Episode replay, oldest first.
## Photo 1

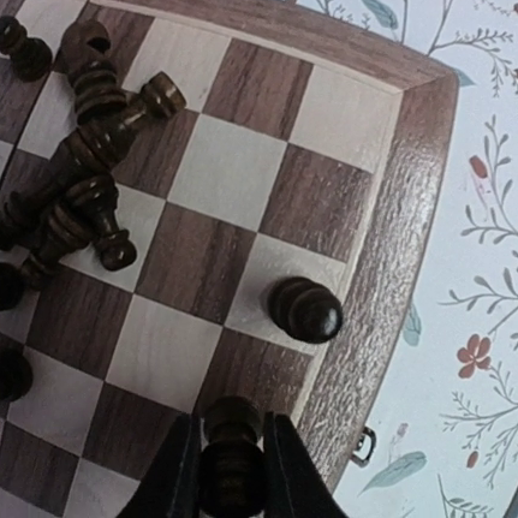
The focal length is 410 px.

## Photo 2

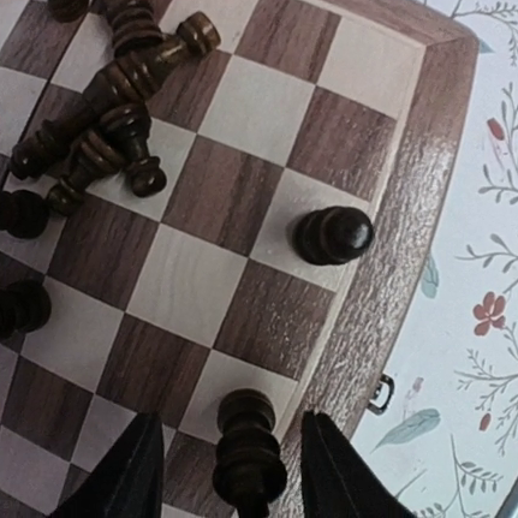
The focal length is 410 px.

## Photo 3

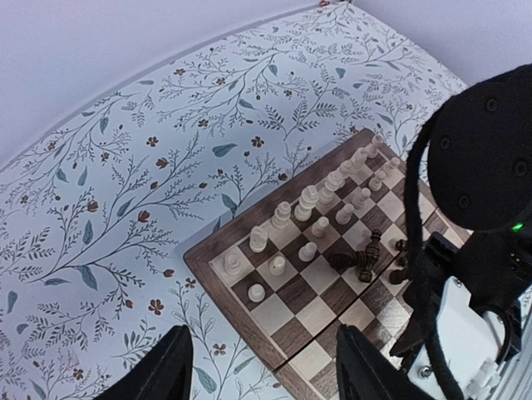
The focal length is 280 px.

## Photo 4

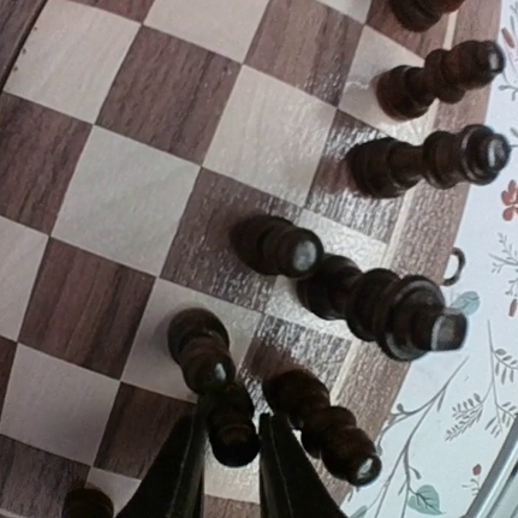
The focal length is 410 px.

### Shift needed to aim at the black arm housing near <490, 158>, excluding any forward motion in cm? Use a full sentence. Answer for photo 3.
Getting the TCP in line with the black arm housing near <490, 158> takes 8.1 centimetres to the right and 6.5 centimetres up.

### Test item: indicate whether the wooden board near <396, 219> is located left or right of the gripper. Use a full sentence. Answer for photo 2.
In the photo, the wooden board near <396, 219> is found to the right of the gripper.

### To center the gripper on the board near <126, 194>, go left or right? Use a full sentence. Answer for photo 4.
For alignment with the board near <126, 194>, the direction of travel is left.

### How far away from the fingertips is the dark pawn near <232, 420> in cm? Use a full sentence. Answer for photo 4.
The gap between the jaw tips and the dark pawn near <232, 420> is about 0.8 centimetres.

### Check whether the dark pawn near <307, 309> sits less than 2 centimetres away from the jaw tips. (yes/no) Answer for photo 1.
no

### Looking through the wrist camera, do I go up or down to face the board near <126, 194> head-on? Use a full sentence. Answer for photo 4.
From the wrist cam's viewpoint, getting the tool on the board near <126, 194> means going up.

